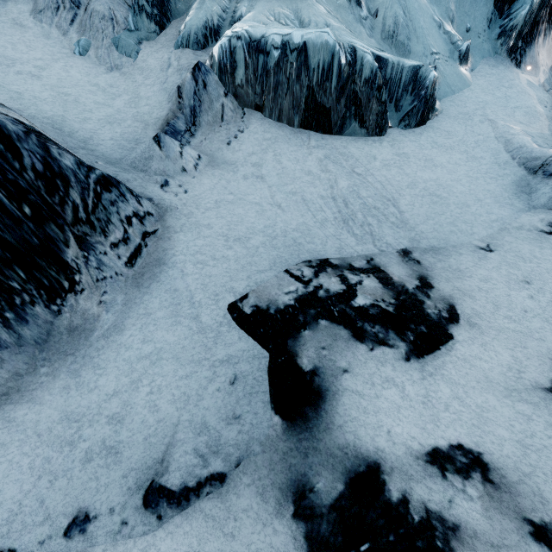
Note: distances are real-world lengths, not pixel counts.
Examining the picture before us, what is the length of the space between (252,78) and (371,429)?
5.78 metres

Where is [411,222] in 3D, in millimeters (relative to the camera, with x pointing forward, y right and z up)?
(4633, 2280, 905)

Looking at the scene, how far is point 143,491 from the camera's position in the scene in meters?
2.46

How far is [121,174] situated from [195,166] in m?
1.11

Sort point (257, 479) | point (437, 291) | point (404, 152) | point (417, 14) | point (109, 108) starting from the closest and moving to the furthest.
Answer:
point (257, 479)
point (437, 291)
point (109, 108)
point (404, 152)
point (417, 14)

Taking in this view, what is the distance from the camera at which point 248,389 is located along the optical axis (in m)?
2.96

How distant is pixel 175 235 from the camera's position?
382cm

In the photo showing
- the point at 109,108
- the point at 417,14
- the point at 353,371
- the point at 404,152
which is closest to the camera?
the point at 353,371

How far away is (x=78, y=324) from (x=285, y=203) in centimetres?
332

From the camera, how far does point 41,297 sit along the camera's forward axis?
3.20m

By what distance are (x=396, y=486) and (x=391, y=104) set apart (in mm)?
6577

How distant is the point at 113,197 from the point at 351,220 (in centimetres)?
342

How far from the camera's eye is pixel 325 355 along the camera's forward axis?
10.1 ft

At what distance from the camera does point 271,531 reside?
2.27 m

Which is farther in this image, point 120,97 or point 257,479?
point 120,97

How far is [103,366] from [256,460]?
197 cm

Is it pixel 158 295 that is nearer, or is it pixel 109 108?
pixel 158 295

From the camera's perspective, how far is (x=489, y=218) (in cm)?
479

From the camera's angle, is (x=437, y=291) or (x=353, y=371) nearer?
(x=353, y=371)

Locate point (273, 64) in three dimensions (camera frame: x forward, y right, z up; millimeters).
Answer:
(4766, -37, 3656)

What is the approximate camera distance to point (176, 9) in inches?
230

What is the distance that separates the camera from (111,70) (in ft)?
17.9

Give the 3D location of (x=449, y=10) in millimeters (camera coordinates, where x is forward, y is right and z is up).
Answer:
(7348, 4627, 7061)
